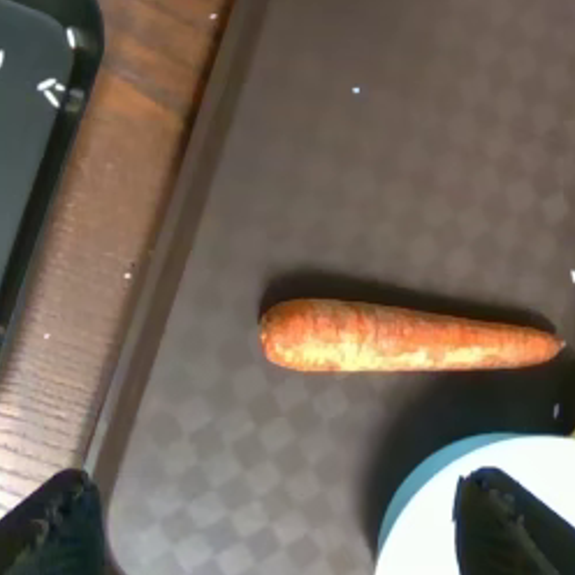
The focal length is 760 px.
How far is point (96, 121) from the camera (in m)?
0.281
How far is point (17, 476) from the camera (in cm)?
28.1
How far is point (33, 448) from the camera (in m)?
0.282
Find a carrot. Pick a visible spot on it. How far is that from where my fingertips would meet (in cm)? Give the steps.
Where the fingertips would meet: at (264, 508), depth ≈ 9.5 cm
Carrot: at (325, 335), depth ≈ 28.3 cm
Forward = object depth - fingertip depth = 28.3 - 9.5 = 18.8 cm
Right of the fingertips ≈ 2.1 cm
Down from the fingertips ≈ 0.1 cm
Straight-line distance = sqrt(forward^2 + right^2 + down^2) = sqrt(18.8^2 + 2.1^2 + 0.1^2) = 18.9 cm
